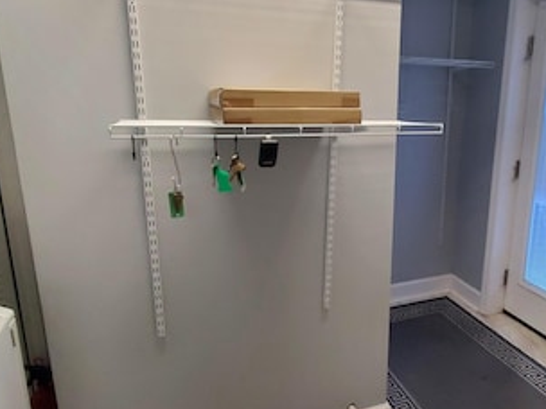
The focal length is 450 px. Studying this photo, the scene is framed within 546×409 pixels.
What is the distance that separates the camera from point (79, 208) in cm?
154

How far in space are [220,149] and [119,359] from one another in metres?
0.78

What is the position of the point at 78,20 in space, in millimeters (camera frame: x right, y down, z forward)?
(-518, -520, 1434)

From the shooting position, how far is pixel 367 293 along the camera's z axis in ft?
5.99

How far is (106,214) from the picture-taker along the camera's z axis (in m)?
1.56

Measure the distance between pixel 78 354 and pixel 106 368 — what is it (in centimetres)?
10

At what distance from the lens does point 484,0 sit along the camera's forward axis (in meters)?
2.66

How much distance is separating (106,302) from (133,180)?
0.41m

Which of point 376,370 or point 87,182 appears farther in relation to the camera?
point 376,370

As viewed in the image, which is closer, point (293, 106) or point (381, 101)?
point (293, 106)

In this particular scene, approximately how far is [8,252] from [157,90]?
3.15ft

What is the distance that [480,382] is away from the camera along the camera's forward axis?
7.38 feet

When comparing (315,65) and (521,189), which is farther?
(521,189)

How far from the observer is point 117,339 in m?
1.66

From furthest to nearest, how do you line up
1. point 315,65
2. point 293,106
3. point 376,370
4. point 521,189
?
point 521,189 > point 376,370 > point 315,65 > point 293,106

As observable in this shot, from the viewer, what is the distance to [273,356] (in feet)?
5.93

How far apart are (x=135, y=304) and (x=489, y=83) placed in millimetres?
2369

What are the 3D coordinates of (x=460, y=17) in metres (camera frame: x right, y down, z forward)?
(1.25, -1.24, 2.79)

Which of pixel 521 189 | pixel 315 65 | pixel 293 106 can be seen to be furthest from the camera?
pixel 521 189

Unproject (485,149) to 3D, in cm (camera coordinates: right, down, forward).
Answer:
(141, -36, 276)

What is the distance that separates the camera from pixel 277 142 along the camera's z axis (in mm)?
1507

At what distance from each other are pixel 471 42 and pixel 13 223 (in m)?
2.68

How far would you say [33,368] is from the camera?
192 centimetres
